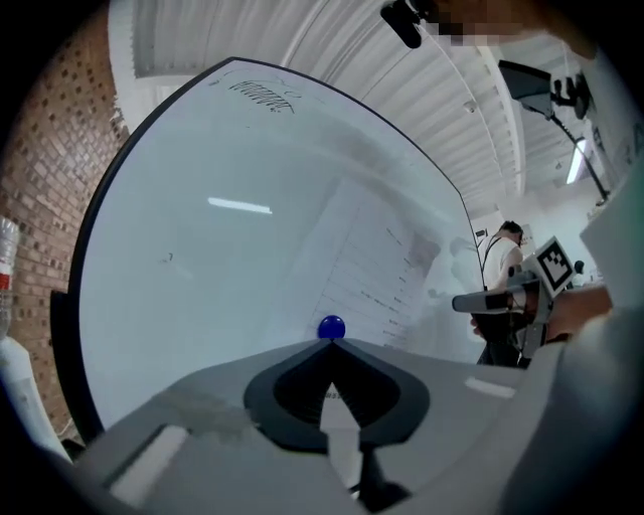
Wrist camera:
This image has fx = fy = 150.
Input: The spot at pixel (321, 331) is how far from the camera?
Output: The spot at pixel (321, 331) sits about 14.9 cm away.
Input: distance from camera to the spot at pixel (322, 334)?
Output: About 14.9 cm.
